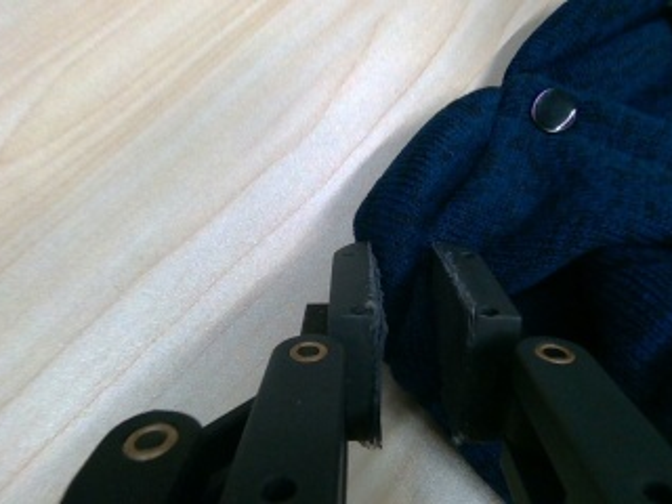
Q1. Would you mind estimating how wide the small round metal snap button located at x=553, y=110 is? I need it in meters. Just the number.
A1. 0.011

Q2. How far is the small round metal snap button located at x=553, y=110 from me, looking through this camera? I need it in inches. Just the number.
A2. 4.4

